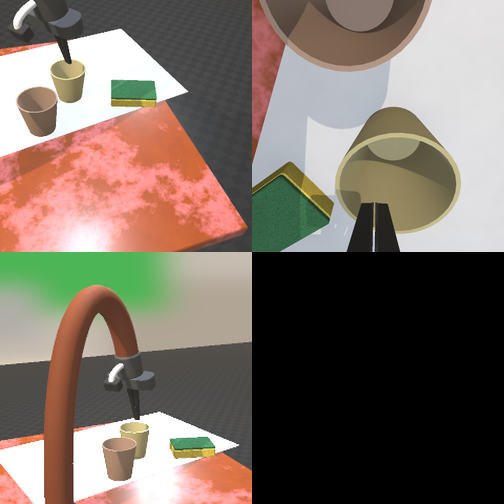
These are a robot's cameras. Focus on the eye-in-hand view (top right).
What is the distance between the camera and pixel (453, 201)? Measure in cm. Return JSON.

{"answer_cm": 16.4}

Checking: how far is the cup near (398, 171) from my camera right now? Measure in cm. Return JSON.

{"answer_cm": 22.5}

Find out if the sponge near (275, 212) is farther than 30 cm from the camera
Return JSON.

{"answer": false}

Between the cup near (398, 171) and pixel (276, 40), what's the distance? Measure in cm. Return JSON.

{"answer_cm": 15.6}

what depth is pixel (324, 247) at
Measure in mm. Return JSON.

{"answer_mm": 299}

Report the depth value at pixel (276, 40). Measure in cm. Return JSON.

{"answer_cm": 19.9}

